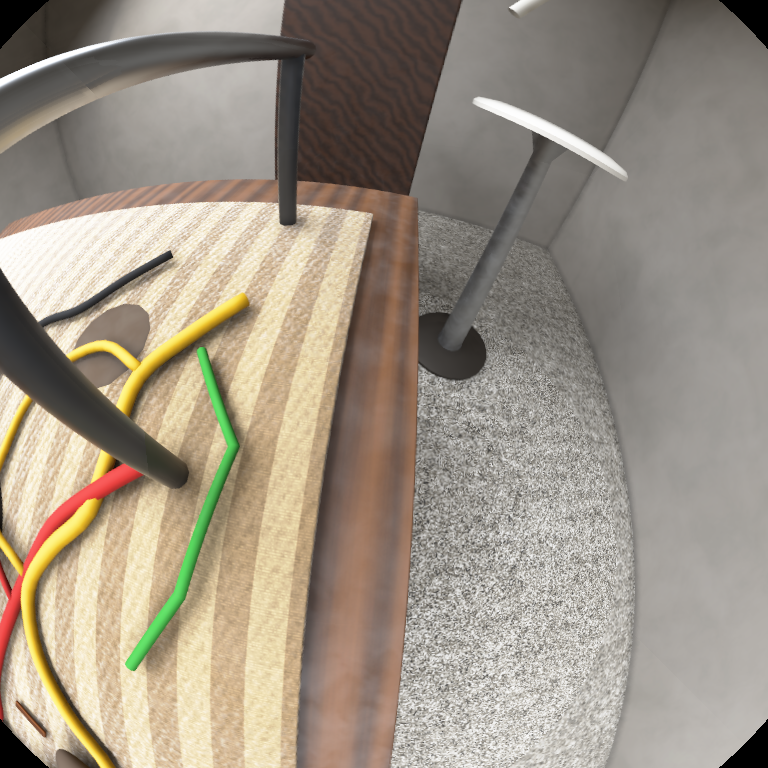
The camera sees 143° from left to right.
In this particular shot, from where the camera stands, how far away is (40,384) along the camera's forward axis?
0.063 metres

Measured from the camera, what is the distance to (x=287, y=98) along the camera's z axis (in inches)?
8.81

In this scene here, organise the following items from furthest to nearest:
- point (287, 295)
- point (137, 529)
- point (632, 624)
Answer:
point (632, 624), point (287, 295), point (137, 529)

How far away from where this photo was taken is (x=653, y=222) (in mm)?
972

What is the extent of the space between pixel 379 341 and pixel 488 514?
2.875 ft

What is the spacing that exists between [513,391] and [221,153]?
2.362 metres

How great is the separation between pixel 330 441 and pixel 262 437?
5.7 centimetres

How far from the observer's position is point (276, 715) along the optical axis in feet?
0.382

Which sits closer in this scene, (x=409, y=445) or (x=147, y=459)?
(x=147, y=459)

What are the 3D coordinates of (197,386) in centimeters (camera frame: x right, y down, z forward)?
(-16.6, 0.2, 23.9)

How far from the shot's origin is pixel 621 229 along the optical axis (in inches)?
47.99

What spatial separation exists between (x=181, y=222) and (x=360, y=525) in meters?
0.491

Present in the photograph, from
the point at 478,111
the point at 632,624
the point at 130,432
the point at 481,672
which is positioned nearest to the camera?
the point at 130,432

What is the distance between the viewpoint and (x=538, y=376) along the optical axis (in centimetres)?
130.3

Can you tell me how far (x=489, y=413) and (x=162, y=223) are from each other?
1.169m

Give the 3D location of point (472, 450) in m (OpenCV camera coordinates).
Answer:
(0.319, 0.240, 1.059)

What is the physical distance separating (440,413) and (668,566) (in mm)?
1211

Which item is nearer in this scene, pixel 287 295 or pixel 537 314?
pixel 287 295

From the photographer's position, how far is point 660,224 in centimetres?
92.7

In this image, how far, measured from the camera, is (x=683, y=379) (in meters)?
0.850

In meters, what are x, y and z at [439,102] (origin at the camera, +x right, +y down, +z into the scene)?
(0.323, -1.638, 1.235)

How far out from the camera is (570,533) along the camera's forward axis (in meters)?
0.937

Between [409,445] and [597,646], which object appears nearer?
[409,445]
